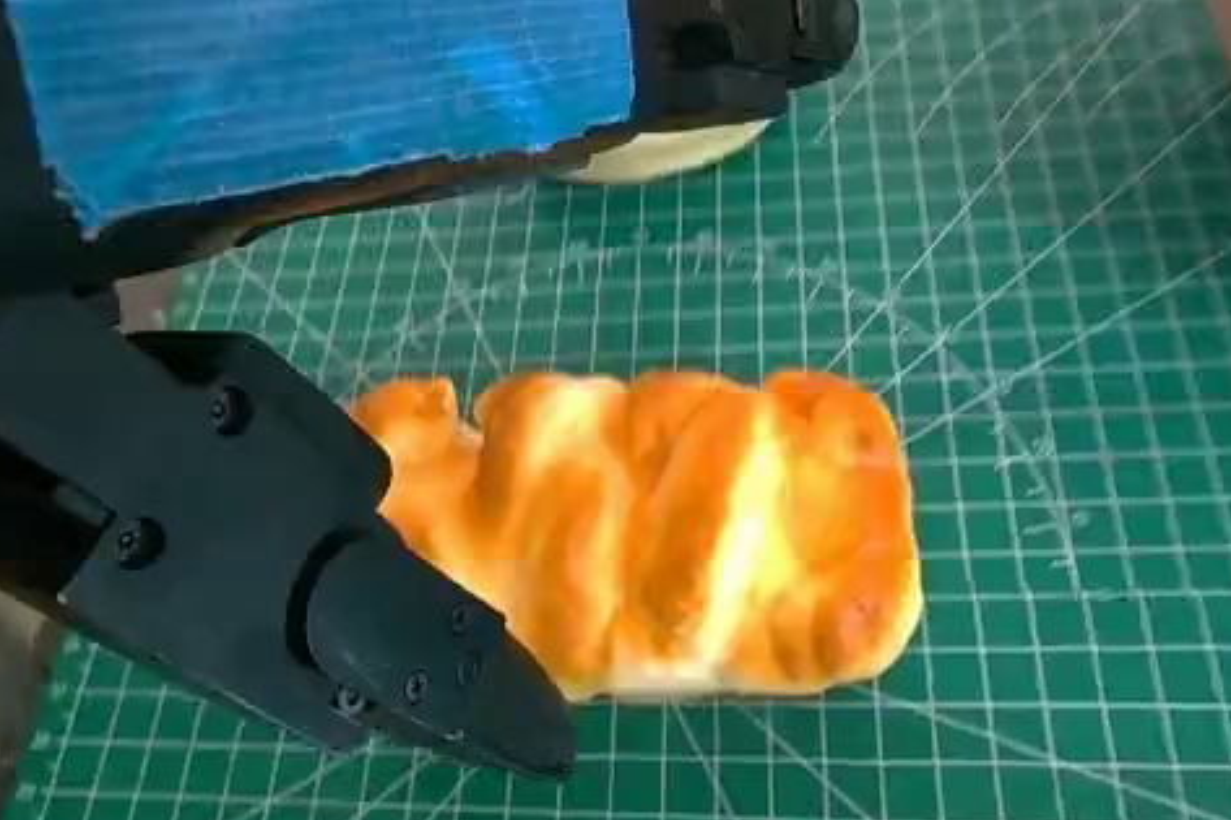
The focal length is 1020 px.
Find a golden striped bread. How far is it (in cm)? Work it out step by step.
Position in the image: (667, 529)
Edge pixels: (634, 378), (641, 698)
Apparent span = √((641 - 634)² + (698 - 378)²) = 320 px
Actual span ≈ 5.5 cm
Distance from the camera = focal length · actual span / apparent span = 1020 · 5.5 / 320 = 17.5 cm
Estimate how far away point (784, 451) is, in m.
0.171
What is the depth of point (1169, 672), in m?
0.181
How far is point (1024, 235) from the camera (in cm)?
23.3
